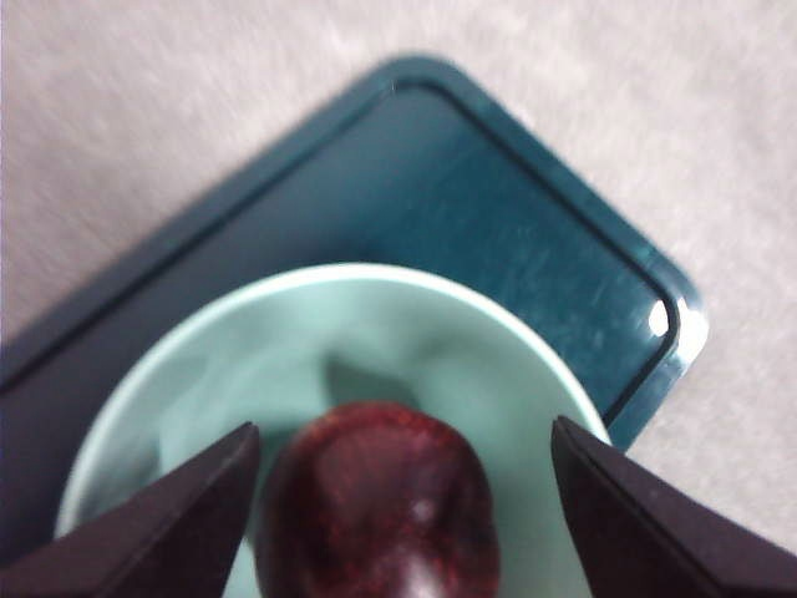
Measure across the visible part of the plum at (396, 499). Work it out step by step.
Actual span ≈ 5.2 cm
Endpoints: (265, 499), (491, 499)
Span in the image = 491 − 265 = 226 px
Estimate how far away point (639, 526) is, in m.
0.08
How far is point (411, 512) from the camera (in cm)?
11.7
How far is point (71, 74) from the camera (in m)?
0.20
